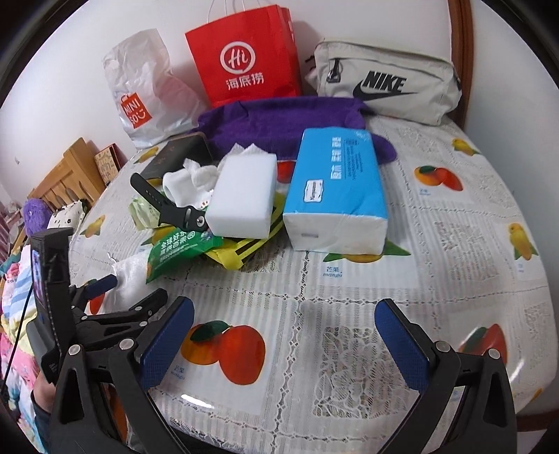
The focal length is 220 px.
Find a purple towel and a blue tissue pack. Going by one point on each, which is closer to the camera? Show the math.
Purple towel: at (274, 123), depth ≈ 39.9 cm
Blue tissue pack: at (334, 210), depth ≈ 16.5 cm
Compare the depths: 16.5 < 39.9
Answer: blue tissue pack
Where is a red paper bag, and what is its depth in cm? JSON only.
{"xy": [245, 54], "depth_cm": 34.3}
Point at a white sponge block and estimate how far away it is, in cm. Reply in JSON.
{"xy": [239, 210], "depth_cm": 17.0}
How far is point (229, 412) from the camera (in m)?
0.13
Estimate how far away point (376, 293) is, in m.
0.17
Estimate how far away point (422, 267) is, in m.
0.18
